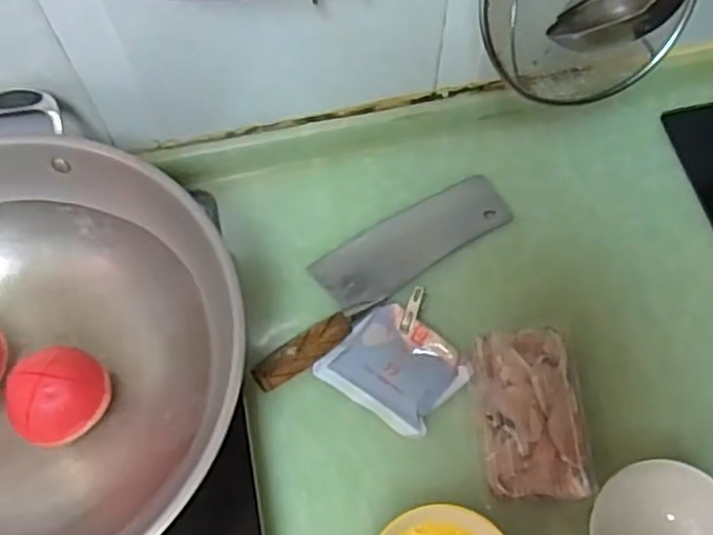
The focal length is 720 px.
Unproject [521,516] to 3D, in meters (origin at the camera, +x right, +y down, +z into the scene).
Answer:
(0.134, 0.202, 0.578)

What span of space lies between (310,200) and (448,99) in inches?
6.92

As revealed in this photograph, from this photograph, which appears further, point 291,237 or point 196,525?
point 291,237

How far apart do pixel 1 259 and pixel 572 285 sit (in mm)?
488

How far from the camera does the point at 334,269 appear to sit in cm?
65.3

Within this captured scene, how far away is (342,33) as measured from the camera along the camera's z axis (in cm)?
60.7

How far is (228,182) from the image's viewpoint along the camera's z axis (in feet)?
2.199

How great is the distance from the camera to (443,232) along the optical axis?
0.675 metres

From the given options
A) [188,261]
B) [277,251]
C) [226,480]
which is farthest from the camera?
[277,251]

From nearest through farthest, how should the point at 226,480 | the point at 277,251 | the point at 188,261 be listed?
the point at 188,261
the point at 226,480
the point at 277,251

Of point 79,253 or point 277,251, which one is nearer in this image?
point 79,253

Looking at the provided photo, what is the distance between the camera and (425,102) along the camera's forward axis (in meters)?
0.718

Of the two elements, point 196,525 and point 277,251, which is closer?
point 196,525

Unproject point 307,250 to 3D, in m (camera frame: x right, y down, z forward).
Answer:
(-0.046, -0.015, 0.678)

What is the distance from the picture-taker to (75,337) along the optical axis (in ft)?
1.831

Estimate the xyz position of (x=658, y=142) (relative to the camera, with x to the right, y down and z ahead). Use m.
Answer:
(0.307, -0.126, 0.728)

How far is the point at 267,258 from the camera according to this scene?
2.192ft

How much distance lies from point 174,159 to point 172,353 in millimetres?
204

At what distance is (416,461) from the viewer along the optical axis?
59.3 cm

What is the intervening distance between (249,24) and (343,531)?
41.2 centimetres

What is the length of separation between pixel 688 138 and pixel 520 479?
2.199 feet

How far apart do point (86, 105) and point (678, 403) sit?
0.569 m

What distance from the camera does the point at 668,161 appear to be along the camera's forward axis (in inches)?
28.06
